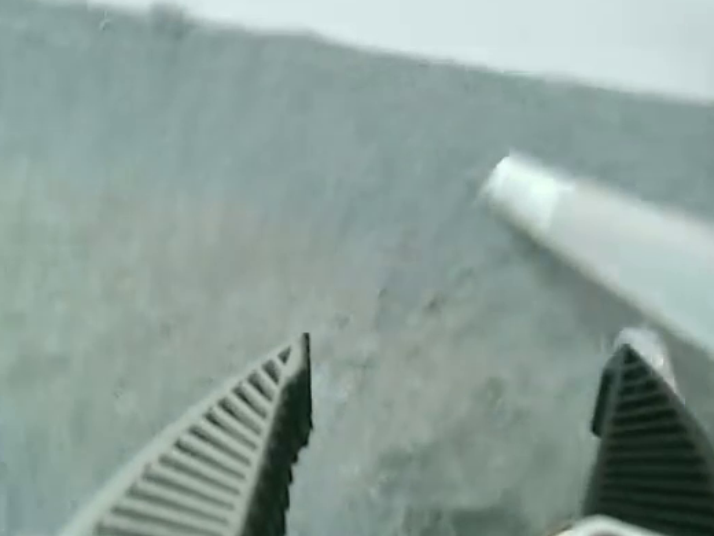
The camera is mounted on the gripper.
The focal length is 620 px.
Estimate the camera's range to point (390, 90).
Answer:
Depth: 44.7 cm.
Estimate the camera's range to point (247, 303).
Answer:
Depth: 29.9 cm.
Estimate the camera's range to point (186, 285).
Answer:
Depth: 30.6 cm.
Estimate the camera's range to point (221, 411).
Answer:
Depth: 10.7 cm.
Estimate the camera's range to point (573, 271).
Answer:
Depth: 30.8 cm.
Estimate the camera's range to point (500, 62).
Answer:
Depth: 48.3 cm.
